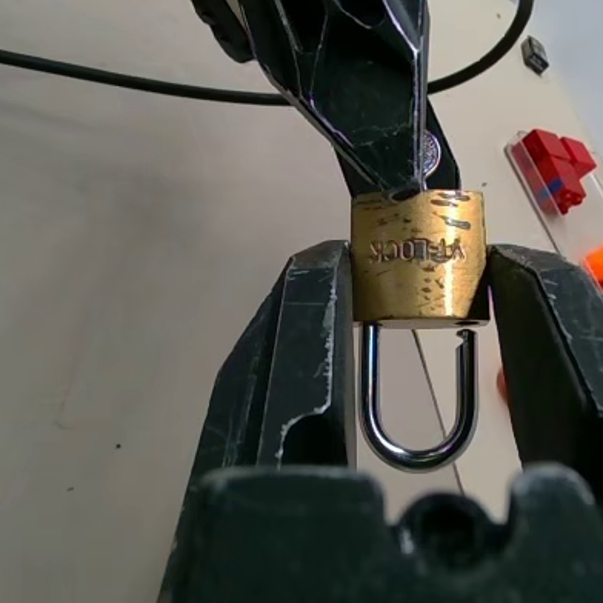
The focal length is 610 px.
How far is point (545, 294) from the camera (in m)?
0.08
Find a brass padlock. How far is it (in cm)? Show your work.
Pixel: (417, 248)
Edge pixels: (418, 193), (418, 326)
Size in the image = 326 − 193 = 133 px
Physical size ≈ 2.2 cm
Depth = focal length × physical size ÷ size in the image = 610 × 2.2 ÷ 133 = 10.1 cm
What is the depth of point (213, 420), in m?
0.07
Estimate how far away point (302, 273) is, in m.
0.09
